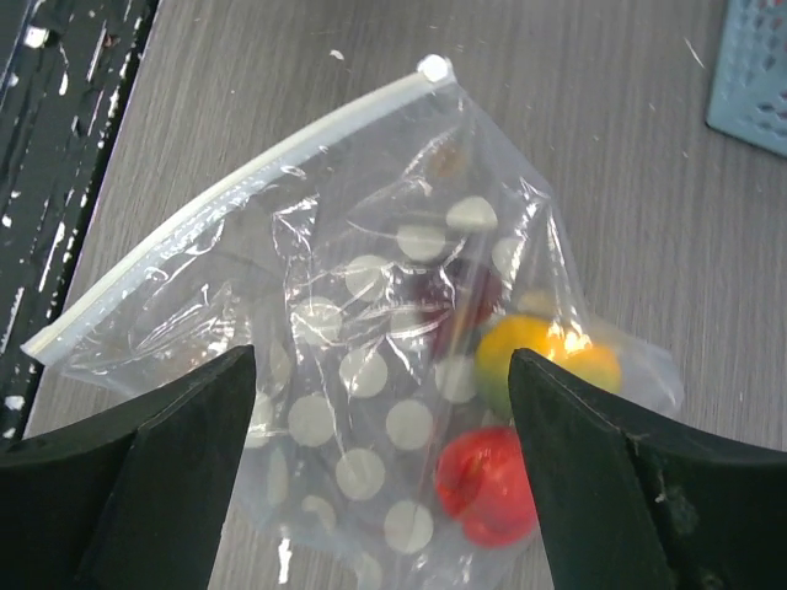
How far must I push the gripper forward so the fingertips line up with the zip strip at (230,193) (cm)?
The zip strip at (230,193): 9.2 cm.
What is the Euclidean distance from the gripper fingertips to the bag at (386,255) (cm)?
About 16.1 cm.
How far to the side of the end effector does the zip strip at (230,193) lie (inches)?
Roughly 2.7 in to the left for the zip strip at (230,193).
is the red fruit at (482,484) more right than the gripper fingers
yes
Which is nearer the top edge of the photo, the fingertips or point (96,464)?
The fingertips are nearer the top of the photo than point (96,464).
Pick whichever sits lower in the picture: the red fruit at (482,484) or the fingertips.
In the picture, the red fruit at (482,484) appears lower than the fingertips.
